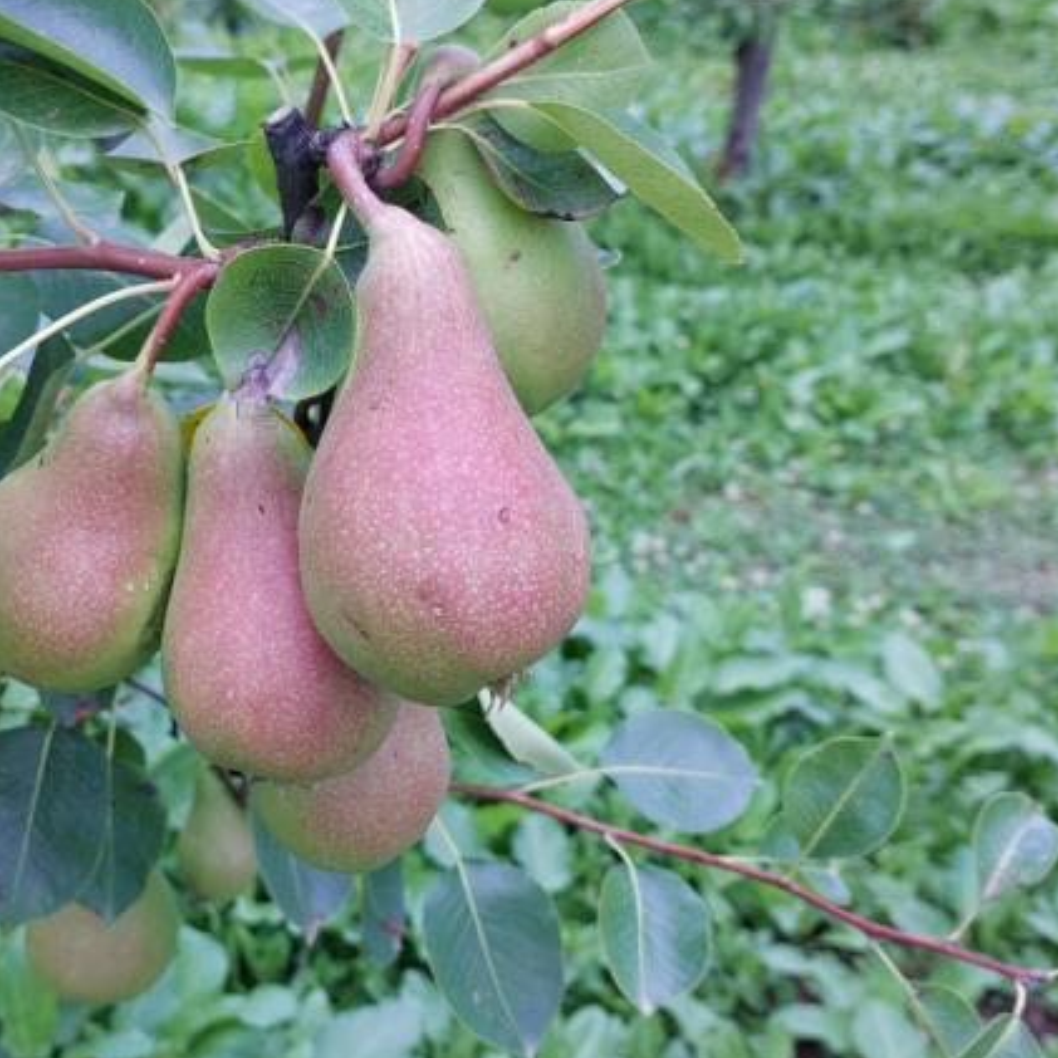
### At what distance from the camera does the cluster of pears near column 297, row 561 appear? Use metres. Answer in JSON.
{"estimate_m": 0.533}

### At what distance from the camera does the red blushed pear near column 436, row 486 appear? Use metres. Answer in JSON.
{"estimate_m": 0.495}

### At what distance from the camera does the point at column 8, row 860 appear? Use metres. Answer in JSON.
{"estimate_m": 0.698}

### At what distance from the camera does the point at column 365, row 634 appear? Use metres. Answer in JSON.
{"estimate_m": 0.497}

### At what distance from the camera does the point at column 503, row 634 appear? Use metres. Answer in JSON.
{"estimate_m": 0.492}

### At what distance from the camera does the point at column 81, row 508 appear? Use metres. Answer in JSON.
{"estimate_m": 0.553}

